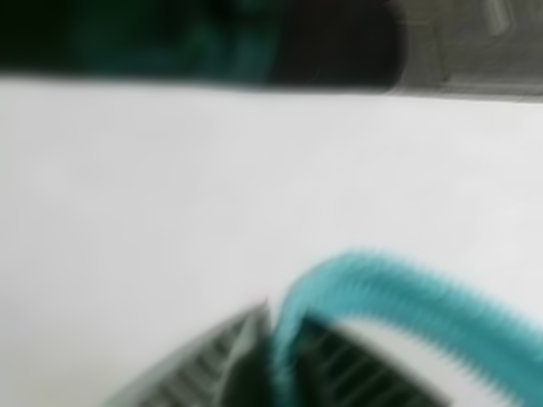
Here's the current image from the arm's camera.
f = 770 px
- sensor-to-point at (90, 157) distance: 33.2 centimeters.
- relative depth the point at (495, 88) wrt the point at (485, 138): 104.6 centimeters.
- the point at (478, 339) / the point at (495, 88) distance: 133.3 centimeters.
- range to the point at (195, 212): 32.6 centimeters.
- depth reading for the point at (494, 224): 33.7 centimeters.
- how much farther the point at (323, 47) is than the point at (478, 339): 95.3 centimeters.
